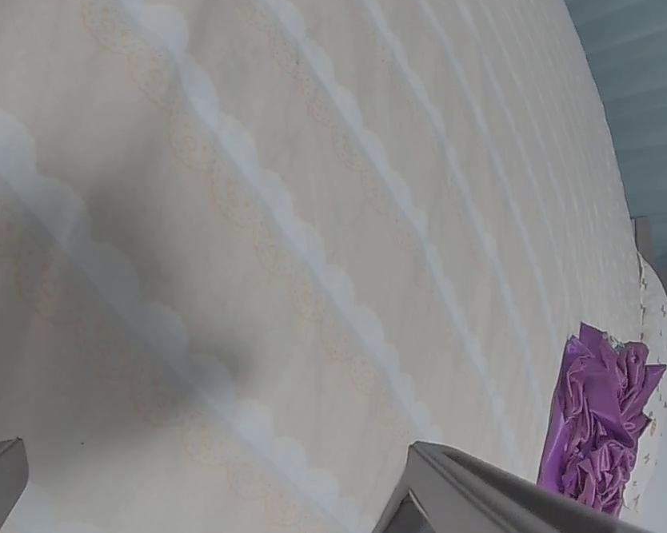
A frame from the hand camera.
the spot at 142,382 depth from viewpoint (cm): 13
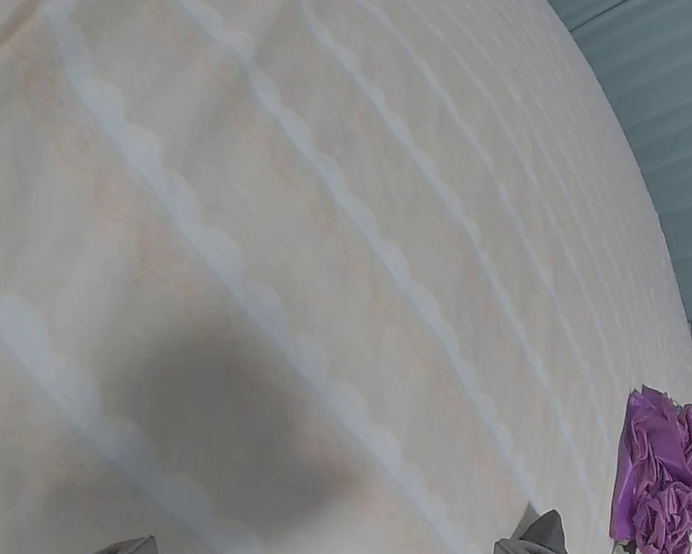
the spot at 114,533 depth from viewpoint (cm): 9
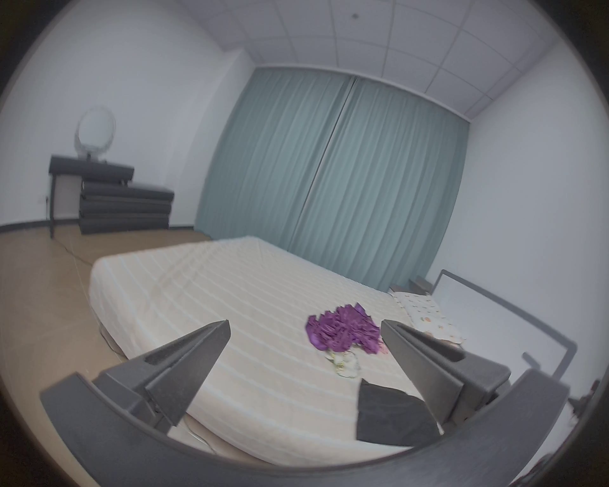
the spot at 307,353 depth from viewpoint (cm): 53
